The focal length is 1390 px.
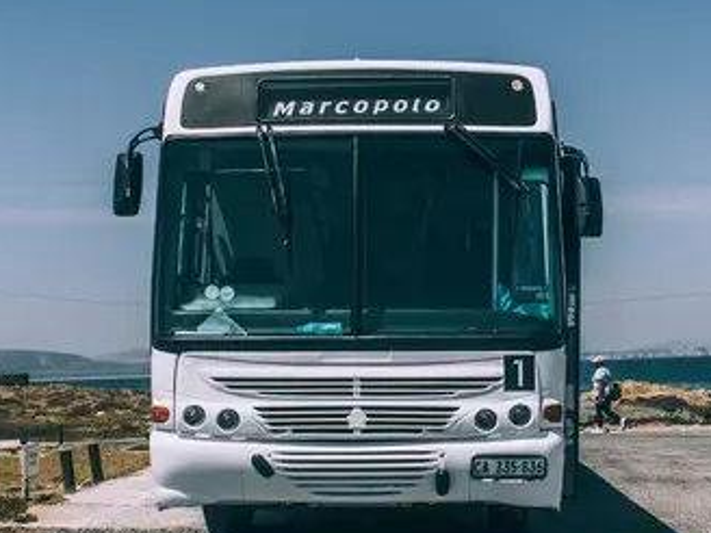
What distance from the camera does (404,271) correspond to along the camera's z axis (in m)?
10.8

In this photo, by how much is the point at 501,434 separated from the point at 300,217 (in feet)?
7.65

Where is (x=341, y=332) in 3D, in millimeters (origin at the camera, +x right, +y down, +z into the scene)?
(-106, 503, 10588)

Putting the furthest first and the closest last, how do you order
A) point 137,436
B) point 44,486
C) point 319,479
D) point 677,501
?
point 137,436
point 44,486
point 677,501
point 319,479

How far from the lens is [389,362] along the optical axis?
34.2ft

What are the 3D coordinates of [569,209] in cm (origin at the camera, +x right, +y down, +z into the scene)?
(175, -47, 1143)

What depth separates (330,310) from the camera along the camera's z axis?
1070 centimetres

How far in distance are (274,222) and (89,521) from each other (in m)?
5.89

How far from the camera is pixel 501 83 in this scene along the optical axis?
37.0 ft

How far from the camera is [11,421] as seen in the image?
56046 millimetres

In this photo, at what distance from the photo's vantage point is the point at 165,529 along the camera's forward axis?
14.5m

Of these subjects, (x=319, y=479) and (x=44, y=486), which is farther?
(x=44, y=486)

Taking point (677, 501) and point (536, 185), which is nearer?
point (536, 185)

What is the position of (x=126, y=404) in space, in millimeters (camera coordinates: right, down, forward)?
(-11741, 7075, 71706)

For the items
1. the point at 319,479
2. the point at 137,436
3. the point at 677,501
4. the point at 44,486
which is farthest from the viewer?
the point at 137,436

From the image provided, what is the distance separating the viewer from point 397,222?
10.9 m

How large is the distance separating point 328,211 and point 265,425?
1.79 metres

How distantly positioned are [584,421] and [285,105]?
29611 millimetres

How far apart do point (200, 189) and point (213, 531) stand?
11.9 feet

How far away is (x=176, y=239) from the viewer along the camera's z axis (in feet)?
36.1

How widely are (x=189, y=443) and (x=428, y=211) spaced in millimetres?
2584

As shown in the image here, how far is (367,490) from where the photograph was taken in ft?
34.1
